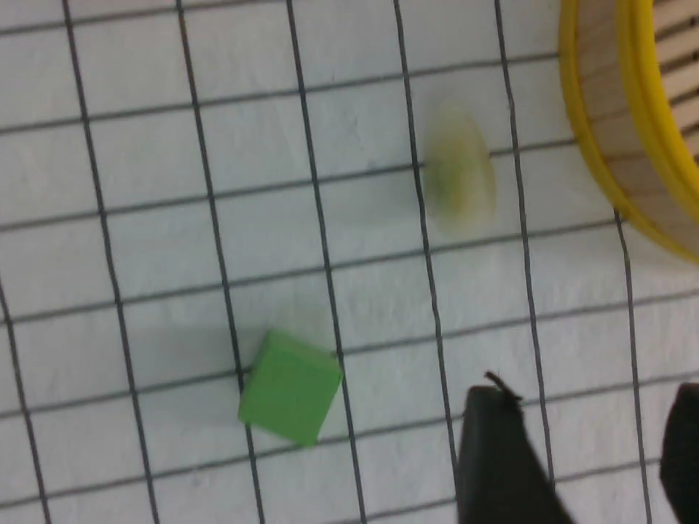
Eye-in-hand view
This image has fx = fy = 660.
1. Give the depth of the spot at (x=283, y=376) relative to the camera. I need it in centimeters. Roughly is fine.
28 cm, roughly.
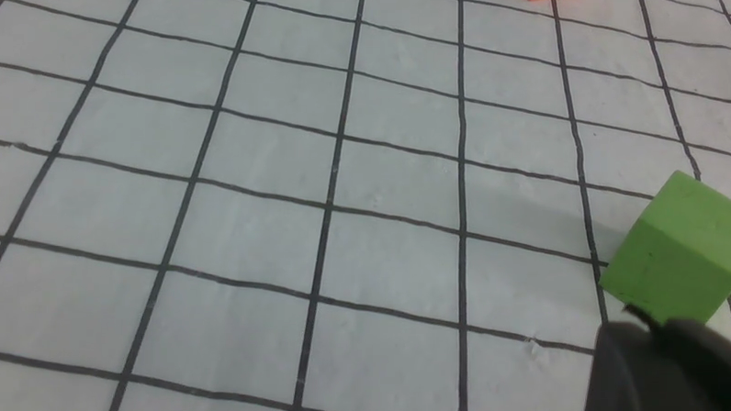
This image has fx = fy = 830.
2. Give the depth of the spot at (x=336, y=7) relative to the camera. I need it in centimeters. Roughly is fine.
38 cm, roughly.
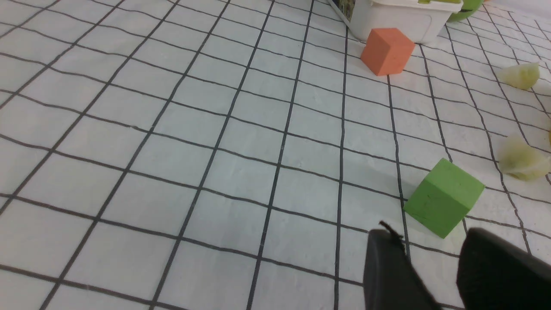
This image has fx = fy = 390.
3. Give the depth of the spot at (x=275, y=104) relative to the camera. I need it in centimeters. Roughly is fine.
34 cm, roughly.
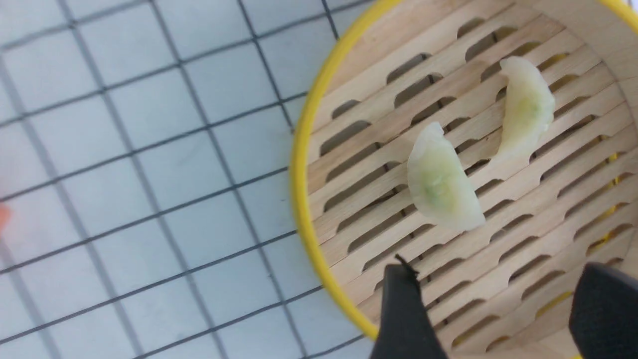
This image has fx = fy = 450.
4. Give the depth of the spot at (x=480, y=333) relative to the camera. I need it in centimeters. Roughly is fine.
27 cm, roughly.
